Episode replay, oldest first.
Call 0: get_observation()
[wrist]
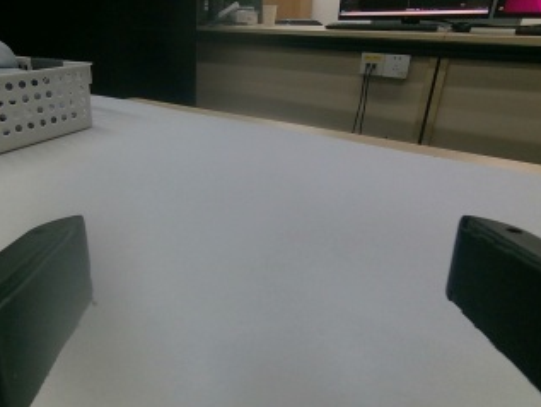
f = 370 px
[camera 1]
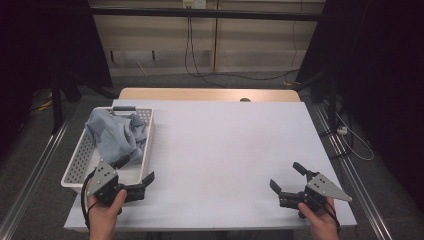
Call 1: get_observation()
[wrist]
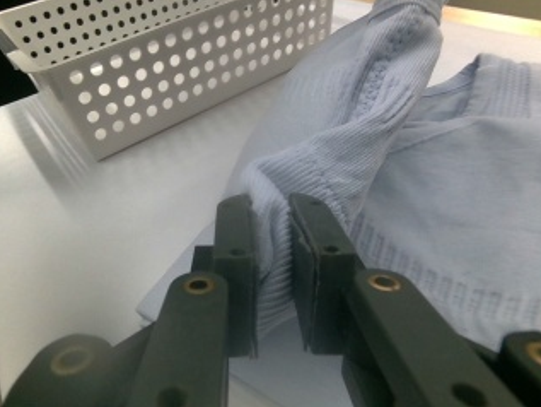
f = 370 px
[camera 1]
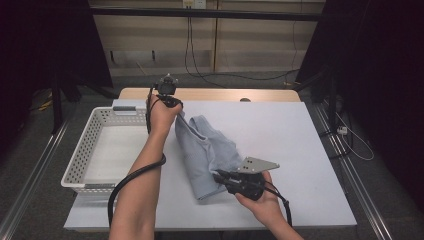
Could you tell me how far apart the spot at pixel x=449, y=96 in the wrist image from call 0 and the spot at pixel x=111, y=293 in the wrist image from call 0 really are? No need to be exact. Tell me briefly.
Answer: Straight line: 1.4 meters.
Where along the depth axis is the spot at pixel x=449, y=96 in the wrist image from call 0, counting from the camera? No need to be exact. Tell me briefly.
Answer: Close to 1.4 meters.
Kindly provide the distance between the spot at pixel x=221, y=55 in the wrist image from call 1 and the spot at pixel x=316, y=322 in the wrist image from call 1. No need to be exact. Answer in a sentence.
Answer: It comes to 0.3 meters.
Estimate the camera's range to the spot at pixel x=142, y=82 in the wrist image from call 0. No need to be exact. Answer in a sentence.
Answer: I'd estimate 1.3 meters.
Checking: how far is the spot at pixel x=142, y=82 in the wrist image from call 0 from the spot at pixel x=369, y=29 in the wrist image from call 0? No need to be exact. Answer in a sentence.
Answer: That's roughly 0.9 meters.
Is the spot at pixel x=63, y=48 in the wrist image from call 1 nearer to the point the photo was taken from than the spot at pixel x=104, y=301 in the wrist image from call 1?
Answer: no
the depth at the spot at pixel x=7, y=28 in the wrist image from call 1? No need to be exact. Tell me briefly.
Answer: Around 0.4 meters.
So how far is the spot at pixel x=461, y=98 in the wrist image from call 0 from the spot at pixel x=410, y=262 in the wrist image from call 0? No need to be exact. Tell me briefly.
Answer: Somewhere around 1.3 meters.
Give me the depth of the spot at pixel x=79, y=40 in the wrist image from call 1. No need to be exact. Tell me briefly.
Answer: Roughly 0.4 meters from the viewpoint.
